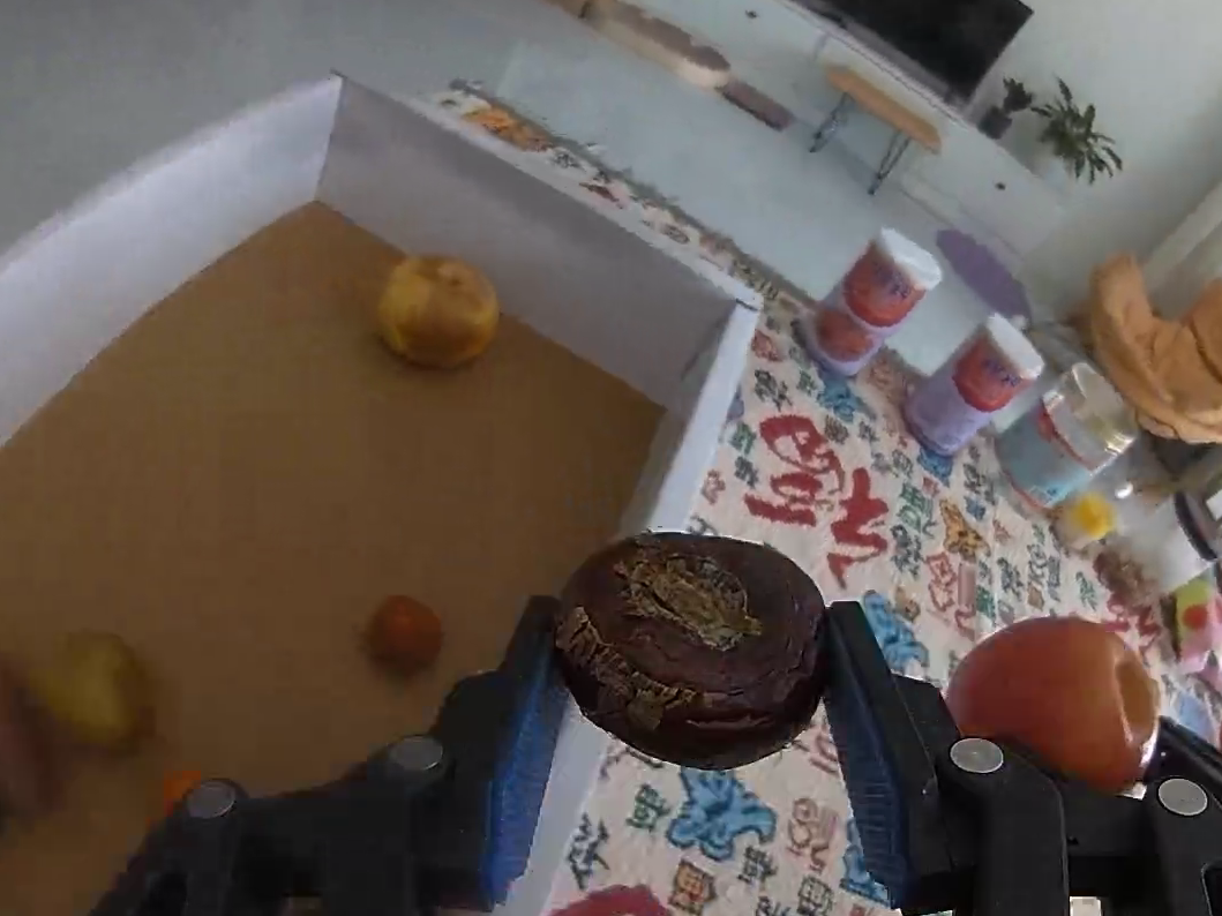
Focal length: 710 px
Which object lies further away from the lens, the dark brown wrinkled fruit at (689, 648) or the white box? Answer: The white box.
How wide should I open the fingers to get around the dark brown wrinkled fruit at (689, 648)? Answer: Roughly 1.6 in.
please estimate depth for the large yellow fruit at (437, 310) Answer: Roughly 14.2 in.
